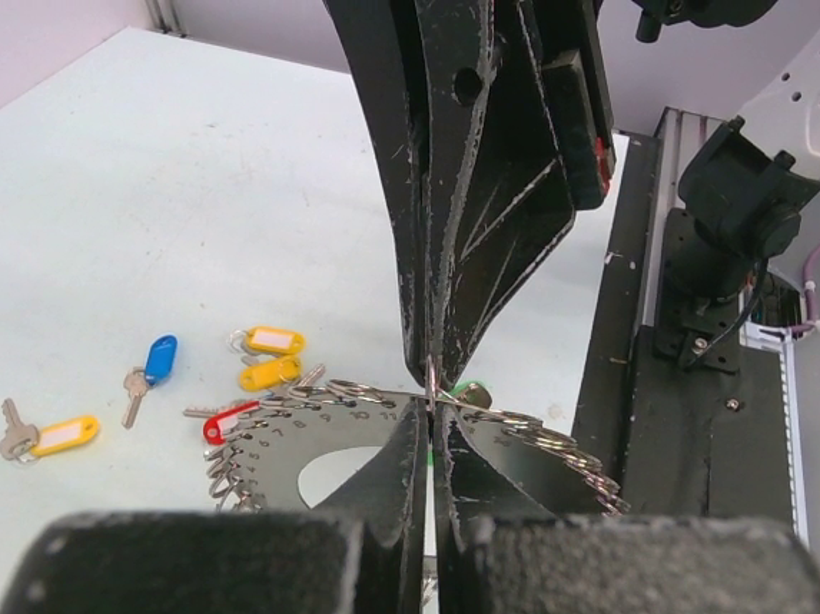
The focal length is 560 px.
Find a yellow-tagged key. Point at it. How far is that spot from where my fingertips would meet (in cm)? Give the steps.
Where the fingertips would meet: pixel (430, 414), depth ~ 14.9 cm
Yellow-tagged key: pixel (75, 432), depth ~ 39.0 cm
Ahead = object depth - fingertip depth = 39.0 - 14.9 = 24.1 cm
Right of the fingertips ~ -25.3 cm
Down from the fingertips ~ 4.2 cm
Distance = sqrt(ahead**2 + right**2 + down**2) = sqrt(24.1**2 + (-25.3)**2 + 4.2**2) = 35.2 cm
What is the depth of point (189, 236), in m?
0.528
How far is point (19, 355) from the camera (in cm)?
43.6
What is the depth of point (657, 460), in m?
0.413
